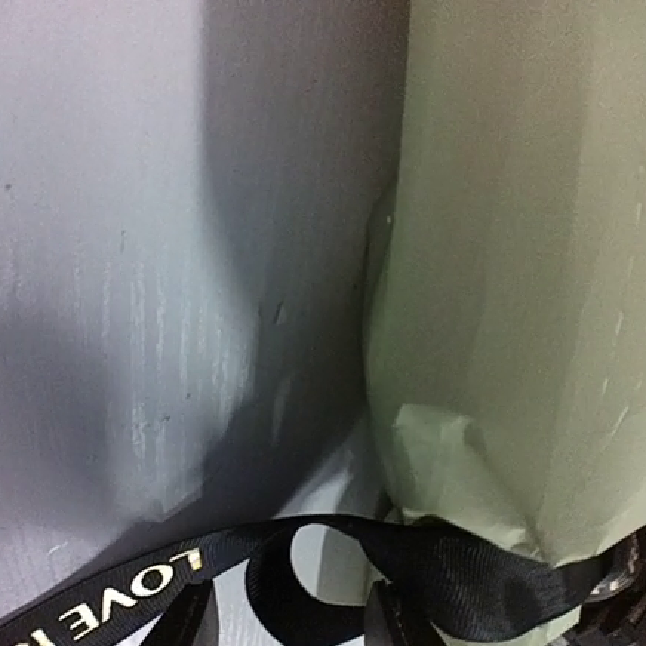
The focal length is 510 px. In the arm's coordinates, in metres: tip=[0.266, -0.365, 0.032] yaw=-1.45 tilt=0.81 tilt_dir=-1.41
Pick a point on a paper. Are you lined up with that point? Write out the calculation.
Paper: pixel (578, 297)
Spot straight below the gripper: (219, 540)
Offset right in the picture ≈ 0.018 m
Offset up in the picture ≈ 0.067 m
Picture right, in the arm's axes = (cos(yaw), sin(yaw)) = (cos(-1.45), sin(-1.45)) = (0.121, -0.993)
Picture up, in the arm's axes = (-sin(yaw), cos(yaw)) = (0.993, 0.121)
Move = offset right × picture right + offset up × picture up = 0.018 × (0.121, -0.993) + 0.067 × (0.993, 0.121) = (0.069, -0.010) m
Goal = tip + move = (0.266, -0.365) + (0.069, -0.010) = (0.335, -0.375) m
Length of the move = √(0.069² + (-0.010)²) = 0.070 m
Lined up (within 0.02 m)? 0.070 ≥ 0.02, so no
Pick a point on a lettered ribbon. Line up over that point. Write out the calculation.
Lettered ribbon: pixel (474, 578)
Spot straight below the gripper: (219, 540)
Offset right in the picture ≈ 0.026 m
Offset up in the picture ≈ 0.004 m
Picture right, in the arm's axes = (cos(yaw), sin(yaw)) = (cos(-1.45), sin(-1.45)) = (0.121, -0.993)
Picture up, in the arm's axes = (-sin(yaw), cos(yaw)) = (0.993, 0.121)
Move = offset right × picture right + offset up × picture up = 0.026 × (0.121, -0.993) + 0.004 × (0.993, 0.121) = (0.007, -0.025) m
Goal = tip + move = (0.266, -0.365) + (0.007, -0.025) = (0.273, -0.390) m
Length of the move = √(0.007² + (-0.025)²) = 0.026 m
Lined up before moving (within 0.02 m)? 0.026 ≥ 0.02, so no
